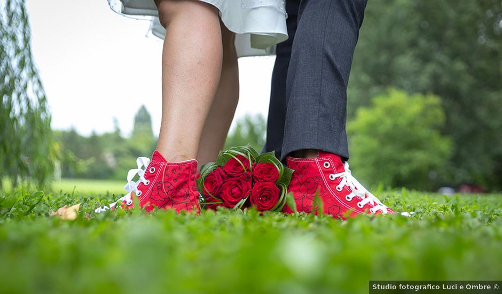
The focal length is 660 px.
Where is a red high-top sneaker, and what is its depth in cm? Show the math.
Pixel: (330, 187)
Endpoints: (288, 166), (392, 212)
Apparent size = √((392 - 288)² + (212 - 166)²) = 114 px
Actual size ≈ 25.7 cm
Distance = focal length · actual size / apparent size = 660 · 25.7 / 114 = 148.8 cm
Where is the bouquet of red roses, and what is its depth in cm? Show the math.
Pixel: (244, 180)
Endpoints: (197, 180), (289, 180)
Apparent size = 289 - 197 = 92 px
Actual size ≈ 21.2 cm
Distance = focal length · actual size / apparent size = 660 · 21.2 / 92 = 152.1 cm
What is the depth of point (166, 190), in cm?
144.0
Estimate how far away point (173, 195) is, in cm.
144.6
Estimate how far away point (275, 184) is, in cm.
154.4
